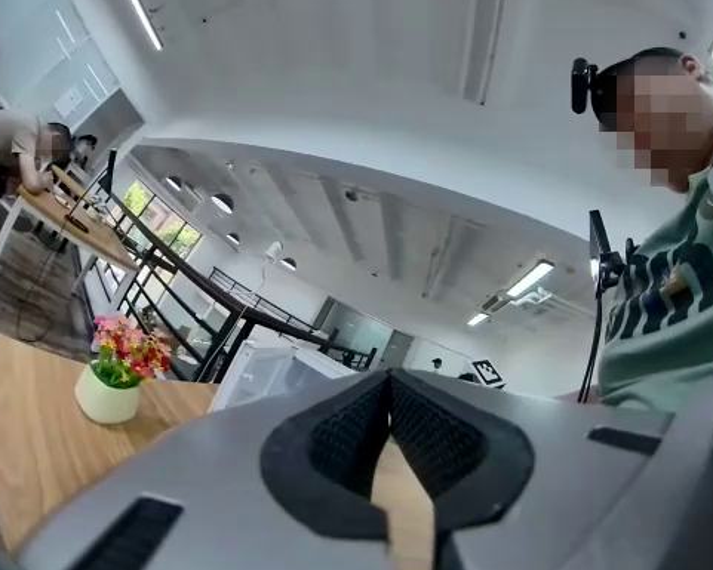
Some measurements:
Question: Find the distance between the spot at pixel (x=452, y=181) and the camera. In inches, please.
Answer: It's 48.0in away.

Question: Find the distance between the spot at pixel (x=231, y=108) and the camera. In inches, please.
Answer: It's 91.9in away.

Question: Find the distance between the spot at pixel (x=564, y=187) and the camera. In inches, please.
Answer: It's 41.8in away.

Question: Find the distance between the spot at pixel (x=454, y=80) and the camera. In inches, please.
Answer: It's 61.0in away.

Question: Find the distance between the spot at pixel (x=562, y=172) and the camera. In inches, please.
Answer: It's 43.3in away.

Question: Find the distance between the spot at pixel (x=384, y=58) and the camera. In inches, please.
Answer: It's 65.3in away.

